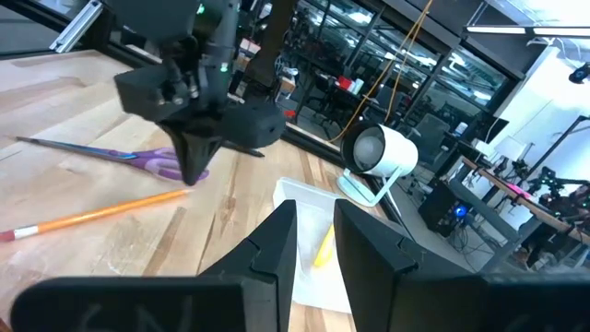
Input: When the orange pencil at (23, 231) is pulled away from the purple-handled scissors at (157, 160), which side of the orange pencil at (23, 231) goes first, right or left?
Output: left
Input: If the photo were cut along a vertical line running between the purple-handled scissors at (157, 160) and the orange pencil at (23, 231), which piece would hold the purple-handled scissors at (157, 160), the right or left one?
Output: right
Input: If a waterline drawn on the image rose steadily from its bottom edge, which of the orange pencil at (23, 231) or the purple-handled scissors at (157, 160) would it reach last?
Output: the purple-handled scissors
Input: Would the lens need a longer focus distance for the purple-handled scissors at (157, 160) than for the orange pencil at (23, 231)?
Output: yes
